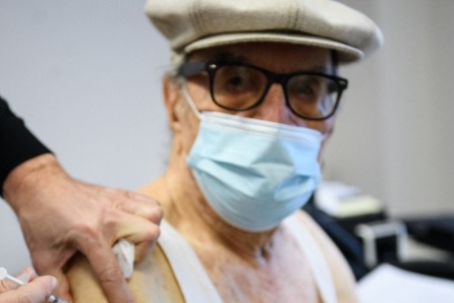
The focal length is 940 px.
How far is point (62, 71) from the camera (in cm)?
112.0
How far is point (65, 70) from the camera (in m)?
1.12
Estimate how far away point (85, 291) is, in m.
0.77
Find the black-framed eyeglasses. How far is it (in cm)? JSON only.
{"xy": [258, 84], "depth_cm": 84.2}
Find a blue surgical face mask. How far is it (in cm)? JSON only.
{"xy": [254, 168], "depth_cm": 84.0}
